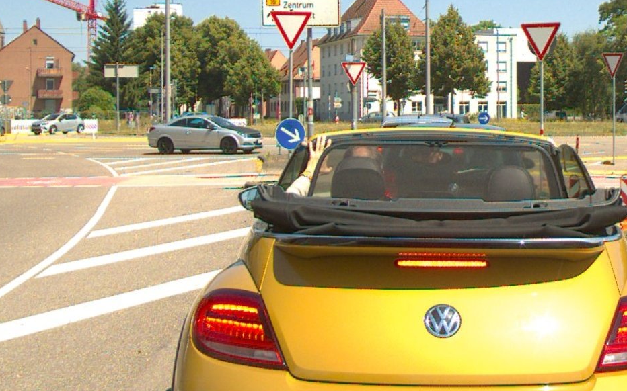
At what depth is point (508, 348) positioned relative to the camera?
3211 mm

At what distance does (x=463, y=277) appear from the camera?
3413 mm

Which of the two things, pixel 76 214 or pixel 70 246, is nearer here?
pixel 70 246

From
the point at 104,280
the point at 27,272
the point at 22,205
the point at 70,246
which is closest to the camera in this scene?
the point at 104,280

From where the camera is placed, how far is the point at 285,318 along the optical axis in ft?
11.1

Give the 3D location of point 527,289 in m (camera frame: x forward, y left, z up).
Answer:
(3.37, -0.67, -0.28)

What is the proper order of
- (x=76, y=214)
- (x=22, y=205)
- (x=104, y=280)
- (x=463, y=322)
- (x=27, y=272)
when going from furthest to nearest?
1. (x=22, y=205)
2. (x=76, y=214)
3. (x=27, y=272)
4. (x=104, y=280)
5. (x=463, y=322)

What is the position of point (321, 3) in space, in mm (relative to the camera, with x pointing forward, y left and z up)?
(25381, -196, 4284)

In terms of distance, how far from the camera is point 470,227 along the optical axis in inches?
146

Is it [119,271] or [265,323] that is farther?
[119,271]

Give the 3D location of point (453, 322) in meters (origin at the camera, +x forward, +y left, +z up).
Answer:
(3.29, -0.42, -0.37)

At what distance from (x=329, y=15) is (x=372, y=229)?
72.7 feet

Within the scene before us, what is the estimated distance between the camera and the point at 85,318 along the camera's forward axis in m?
8.57

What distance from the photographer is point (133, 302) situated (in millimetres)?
9180

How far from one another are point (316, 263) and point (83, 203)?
17349 mm

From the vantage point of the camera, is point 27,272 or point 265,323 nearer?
point 265,323

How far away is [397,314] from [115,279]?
7.67 meters

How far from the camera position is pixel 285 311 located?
11.2 feet

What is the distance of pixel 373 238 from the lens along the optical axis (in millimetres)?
3624

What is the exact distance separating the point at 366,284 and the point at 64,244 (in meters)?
11.0

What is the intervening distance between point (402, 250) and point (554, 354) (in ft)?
1.80

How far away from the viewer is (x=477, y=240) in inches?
142

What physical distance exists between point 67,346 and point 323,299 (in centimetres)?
446
